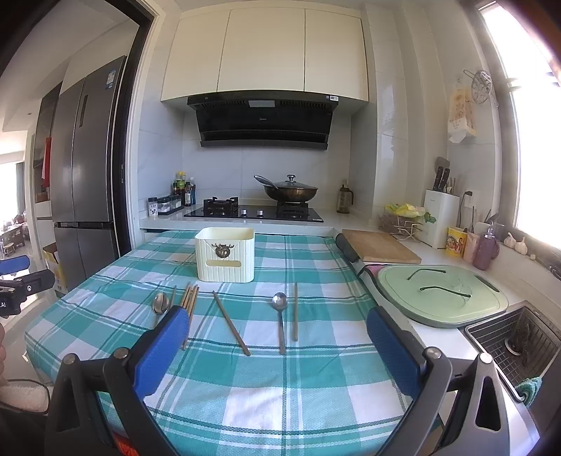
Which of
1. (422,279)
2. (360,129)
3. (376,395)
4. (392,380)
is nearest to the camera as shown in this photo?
(376,395)

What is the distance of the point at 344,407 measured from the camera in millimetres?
229

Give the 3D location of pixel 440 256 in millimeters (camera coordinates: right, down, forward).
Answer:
(643, 54, 667)

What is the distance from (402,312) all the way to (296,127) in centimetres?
126.0

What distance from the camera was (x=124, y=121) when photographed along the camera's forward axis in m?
0.78

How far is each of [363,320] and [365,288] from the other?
5.40 inches

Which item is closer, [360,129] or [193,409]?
[193,409]

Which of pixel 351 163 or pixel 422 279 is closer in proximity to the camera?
pixel 422 279

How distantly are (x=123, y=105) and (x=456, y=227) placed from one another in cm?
174.1

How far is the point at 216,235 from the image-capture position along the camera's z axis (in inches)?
25.92

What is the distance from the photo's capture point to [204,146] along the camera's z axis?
136.3 centimetres

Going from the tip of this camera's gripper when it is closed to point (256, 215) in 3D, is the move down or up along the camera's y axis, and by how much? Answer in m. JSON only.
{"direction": "up", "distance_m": 0.185}

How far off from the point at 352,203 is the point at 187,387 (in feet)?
4.50

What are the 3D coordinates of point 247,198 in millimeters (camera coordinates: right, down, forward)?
(-213, -321, 1546)

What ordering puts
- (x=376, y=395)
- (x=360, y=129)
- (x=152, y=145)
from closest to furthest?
1. (x=376, y=395)
2. (x=152, y=145)
3. (x=360, y=129)

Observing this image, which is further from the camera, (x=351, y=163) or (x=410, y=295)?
(x=351, y=163)

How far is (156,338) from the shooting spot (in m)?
0.08

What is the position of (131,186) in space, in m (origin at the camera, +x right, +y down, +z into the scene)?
(-0.749, -0.292, 0.902)

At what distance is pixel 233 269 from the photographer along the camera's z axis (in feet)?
1.87

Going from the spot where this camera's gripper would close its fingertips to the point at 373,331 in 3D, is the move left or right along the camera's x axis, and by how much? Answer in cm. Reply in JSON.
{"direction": "right", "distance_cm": 5.2}

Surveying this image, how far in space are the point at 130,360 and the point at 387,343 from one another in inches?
4.45

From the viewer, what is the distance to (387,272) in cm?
49.4

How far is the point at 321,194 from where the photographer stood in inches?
59.76

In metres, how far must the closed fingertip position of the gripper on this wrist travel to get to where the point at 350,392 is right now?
0.25

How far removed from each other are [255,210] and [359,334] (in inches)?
39.85

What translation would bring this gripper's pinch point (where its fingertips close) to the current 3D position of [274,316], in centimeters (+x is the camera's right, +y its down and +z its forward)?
(-0.7, 12.4, 32.2)

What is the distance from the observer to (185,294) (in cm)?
49.8
